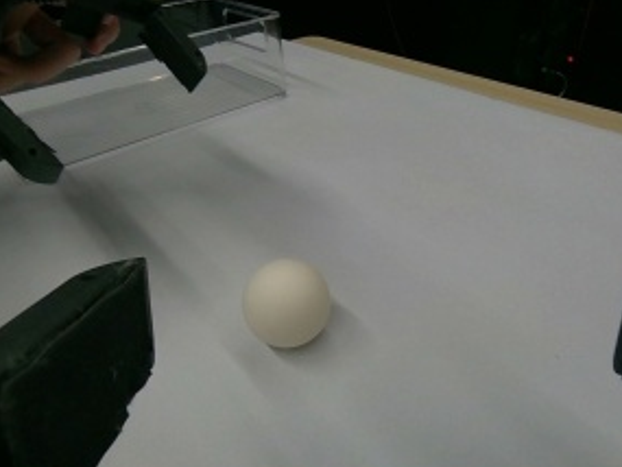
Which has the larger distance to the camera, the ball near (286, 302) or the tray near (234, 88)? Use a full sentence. Of the ball near (286, 302) and the tray near (234, 88), the more distant from the viewpoint is the tray.
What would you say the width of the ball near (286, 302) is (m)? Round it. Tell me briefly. Width-wise, the ball near (286, 302) comes in at 0.04m.
